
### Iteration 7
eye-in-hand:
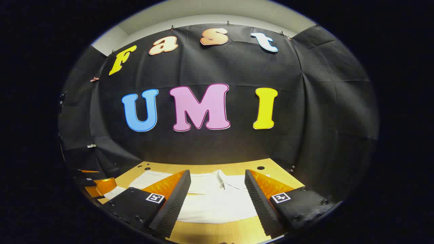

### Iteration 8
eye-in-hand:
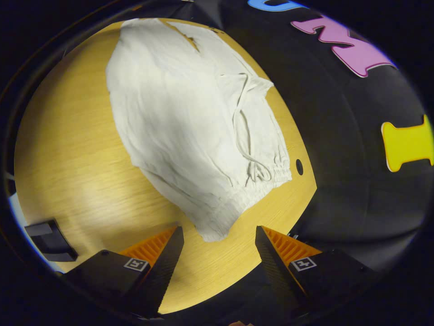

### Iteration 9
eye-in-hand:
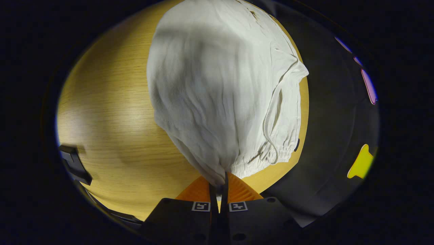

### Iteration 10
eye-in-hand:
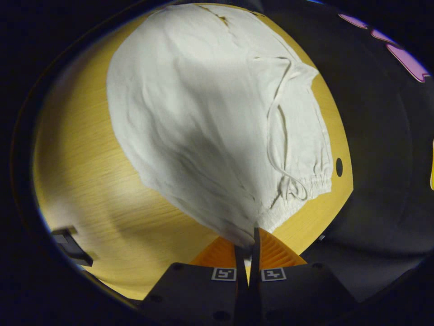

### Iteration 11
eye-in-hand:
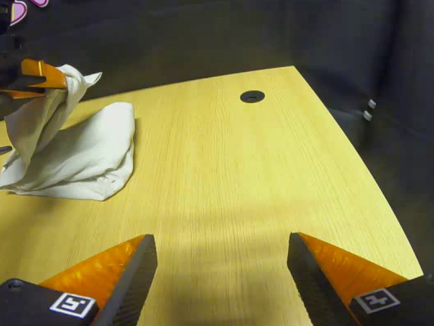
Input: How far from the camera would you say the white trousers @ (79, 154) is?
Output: 45 cm
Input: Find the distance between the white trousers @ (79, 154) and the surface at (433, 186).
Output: 78 cm
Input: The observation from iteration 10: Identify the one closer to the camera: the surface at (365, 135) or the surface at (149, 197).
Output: The surface at (149, 197)
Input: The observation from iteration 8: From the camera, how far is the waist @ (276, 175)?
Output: 29 cm
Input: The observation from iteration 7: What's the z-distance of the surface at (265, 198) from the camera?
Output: 7 cm
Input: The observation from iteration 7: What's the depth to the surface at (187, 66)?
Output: 54 cm
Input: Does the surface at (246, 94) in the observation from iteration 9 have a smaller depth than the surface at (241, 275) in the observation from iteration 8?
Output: Yes
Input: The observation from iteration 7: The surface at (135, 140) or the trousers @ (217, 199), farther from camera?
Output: The surface at (135, 140)
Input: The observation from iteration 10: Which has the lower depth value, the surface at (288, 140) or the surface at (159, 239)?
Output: The surface at (159, 239)
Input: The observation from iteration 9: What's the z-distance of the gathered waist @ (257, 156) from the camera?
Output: 18 cm
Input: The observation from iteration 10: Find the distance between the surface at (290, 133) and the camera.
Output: 19 cm
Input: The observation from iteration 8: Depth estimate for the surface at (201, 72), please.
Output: 24 cm
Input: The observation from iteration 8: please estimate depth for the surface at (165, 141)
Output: 18 cm
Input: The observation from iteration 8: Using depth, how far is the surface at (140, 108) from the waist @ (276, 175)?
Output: 28 cm
